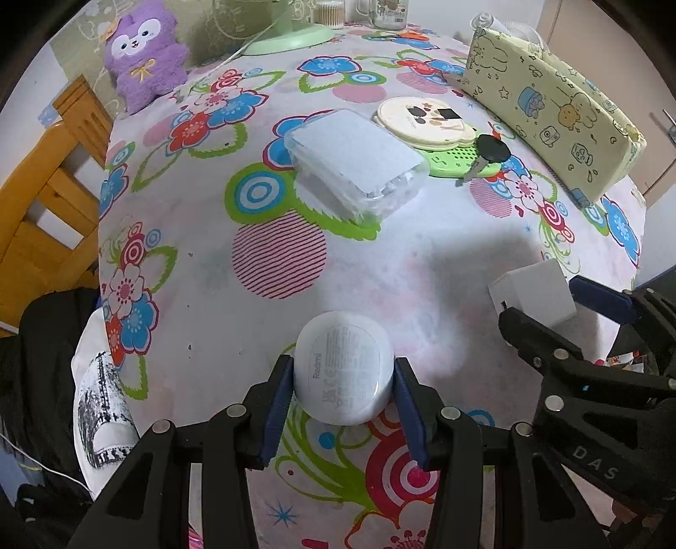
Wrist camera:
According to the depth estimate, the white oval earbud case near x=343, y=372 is 106 mm from the camera.
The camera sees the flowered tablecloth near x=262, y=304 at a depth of 140 mm.
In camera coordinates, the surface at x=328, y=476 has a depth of 111 mm.
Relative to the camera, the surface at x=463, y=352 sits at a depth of 129 mm.
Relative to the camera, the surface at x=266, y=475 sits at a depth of 111 mm.
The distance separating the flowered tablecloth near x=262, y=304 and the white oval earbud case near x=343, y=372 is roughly 63 mm.
